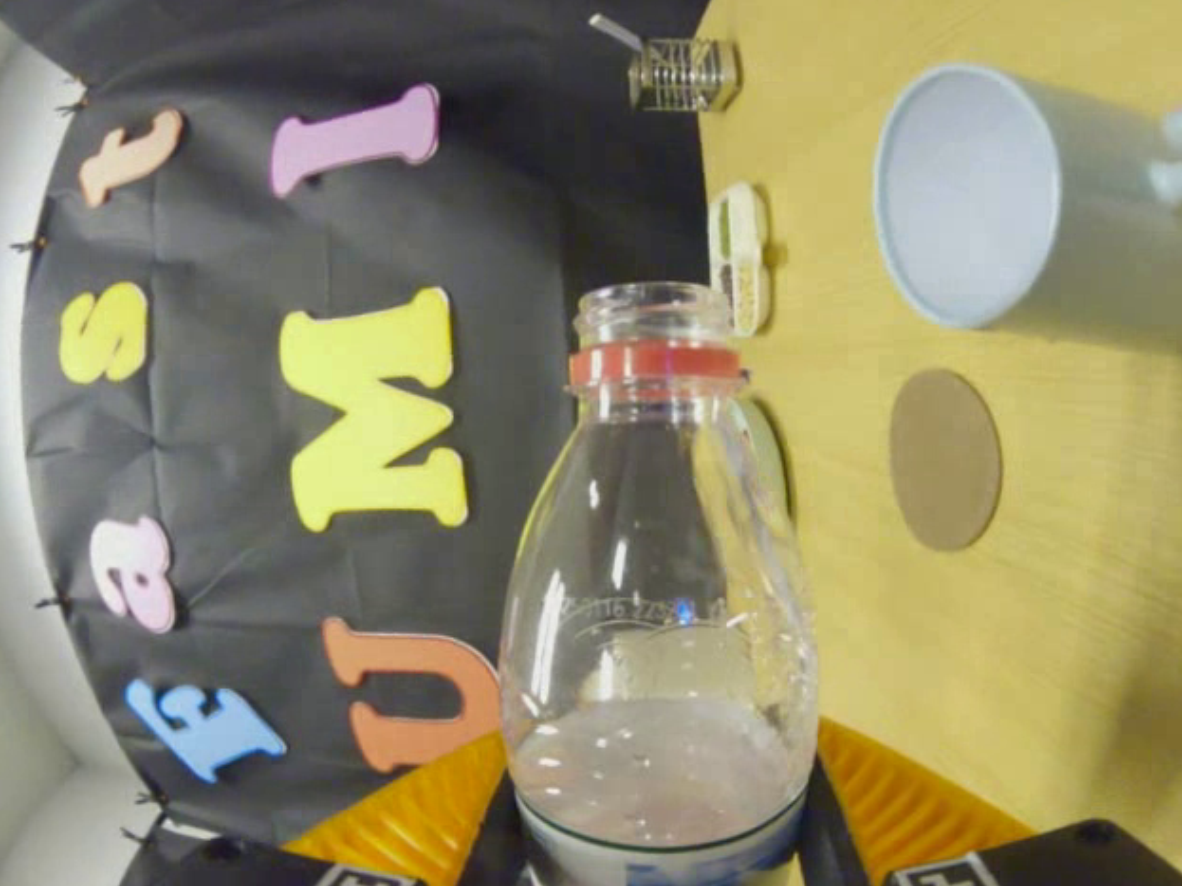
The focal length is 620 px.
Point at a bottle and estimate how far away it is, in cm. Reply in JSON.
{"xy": [657, 625], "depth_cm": 9.5}
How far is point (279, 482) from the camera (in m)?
0.831
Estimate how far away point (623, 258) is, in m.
0.771
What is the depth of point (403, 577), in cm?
85.4
